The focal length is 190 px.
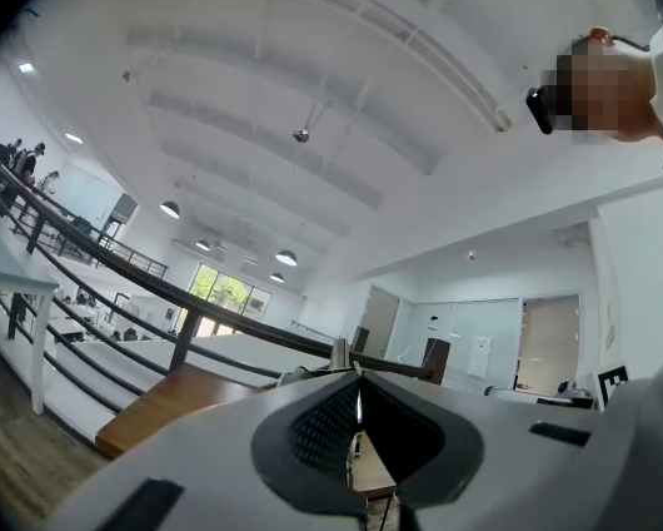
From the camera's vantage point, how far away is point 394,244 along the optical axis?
2.563 metres

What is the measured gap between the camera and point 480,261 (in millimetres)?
3054

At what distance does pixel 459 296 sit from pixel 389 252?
1999mm

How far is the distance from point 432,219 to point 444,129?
1.316 metres

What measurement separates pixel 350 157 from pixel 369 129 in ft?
2.770

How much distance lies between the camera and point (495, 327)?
2342mm

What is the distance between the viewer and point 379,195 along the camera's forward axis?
12.133 feet

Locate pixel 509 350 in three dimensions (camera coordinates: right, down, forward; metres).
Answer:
(2.700, 1.288, 1.980)

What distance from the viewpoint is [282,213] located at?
5106mm

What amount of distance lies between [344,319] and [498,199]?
10.845 feet

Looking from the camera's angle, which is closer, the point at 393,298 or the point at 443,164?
the point at 443,164

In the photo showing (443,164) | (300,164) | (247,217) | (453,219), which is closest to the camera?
(453,219)

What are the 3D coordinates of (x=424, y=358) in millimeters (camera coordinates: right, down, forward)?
(788, 806, 1390)

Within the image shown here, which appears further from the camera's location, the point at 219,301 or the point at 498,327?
the point at 219,301

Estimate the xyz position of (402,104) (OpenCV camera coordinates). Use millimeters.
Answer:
(827, -2081, 1916)

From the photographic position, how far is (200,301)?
854 mm

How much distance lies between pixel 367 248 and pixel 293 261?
185.1 cm

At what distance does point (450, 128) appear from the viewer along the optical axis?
189.2cm

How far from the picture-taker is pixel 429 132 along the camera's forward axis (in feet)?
6.844

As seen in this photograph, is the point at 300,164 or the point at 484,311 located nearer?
the point at 484,311

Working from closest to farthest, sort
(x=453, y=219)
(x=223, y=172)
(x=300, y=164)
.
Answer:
1. (x=453, y=219)
2. (x=300, y=164)
3. (x=223, y=172)

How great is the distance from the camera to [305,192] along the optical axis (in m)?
4.275

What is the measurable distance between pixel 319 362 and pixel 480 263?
347.3 centimetres
